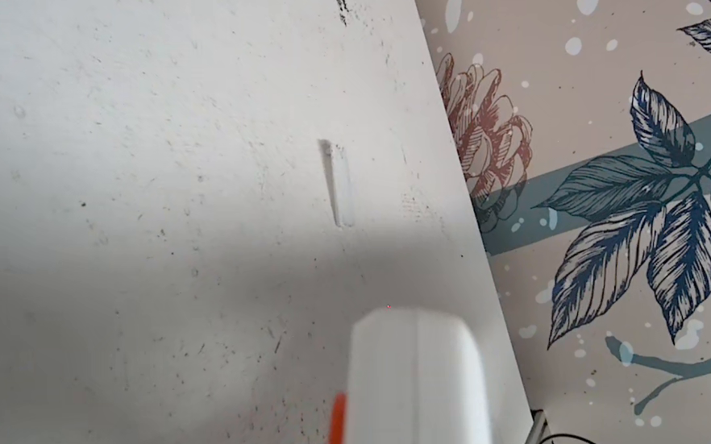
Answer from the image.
1. The small pale flat strip seen at (336, 184) is how far from the camera? Use mm. Number only.
422
2. Given the spot at pixel (554, 284) and the spot at pixel (38, 247), return the one farther from the camera.
spot at pixel (554, 284)
3. What is the Euclidean distance between the spot at pixel (611, 377) and the spot at pixel (554, 284)? Use mm. Number only.
136
4. Relative to the camera, is the spot at pixel (162, 276) farther off than the spot at pixel (605, 115)?
nope
5. Can you tell how far the spot at pixel (479, 77) is from the camera? Use mm. Number only.
815
6. For this image, determine the depth of the spot at pixel (611, 377). Use mm. Number only.
737
